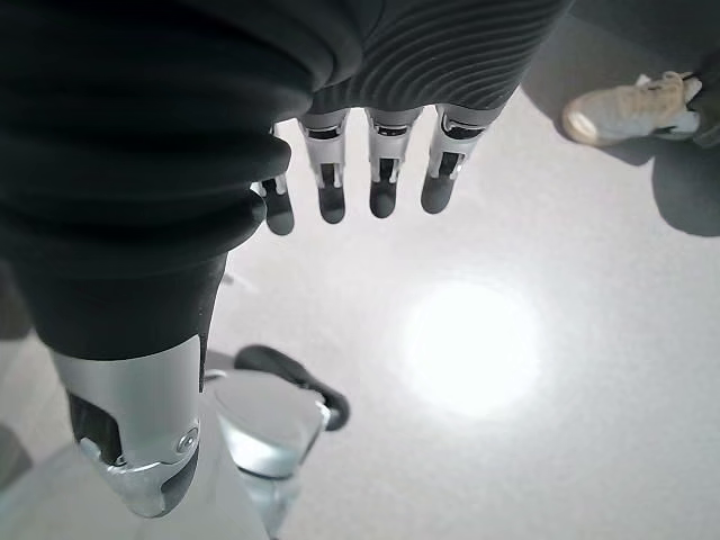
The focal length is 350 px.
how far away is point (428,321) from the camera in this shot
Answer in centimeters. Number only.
58.0
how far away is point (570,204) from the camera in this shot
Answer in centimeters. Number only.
62.1
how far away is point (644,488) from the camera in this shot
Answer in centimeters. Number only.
55.6
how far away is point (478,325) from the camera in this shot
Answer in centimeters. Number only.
58.2
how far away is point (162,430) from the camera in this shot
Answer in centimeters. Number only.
6.8
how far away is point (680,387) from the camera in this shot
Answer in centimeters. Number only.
58.2
